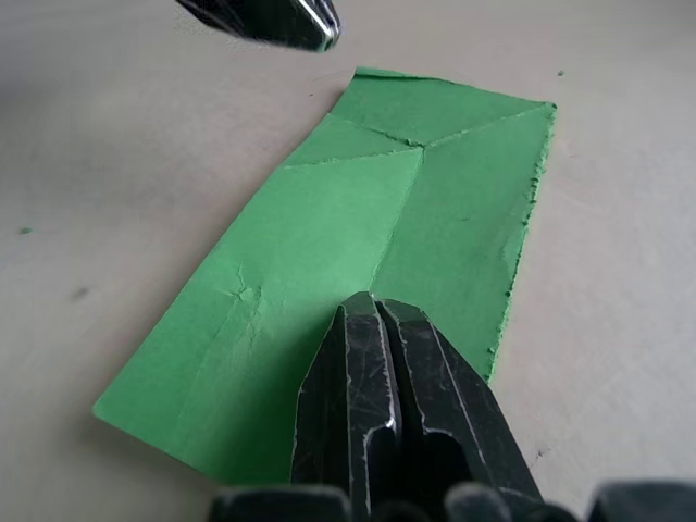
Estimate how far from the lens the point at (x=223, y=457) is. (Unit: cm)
About 8.4 centimeters
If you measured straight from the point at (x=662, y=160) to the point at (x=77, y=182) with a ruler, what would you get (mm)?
About 196 millimeters
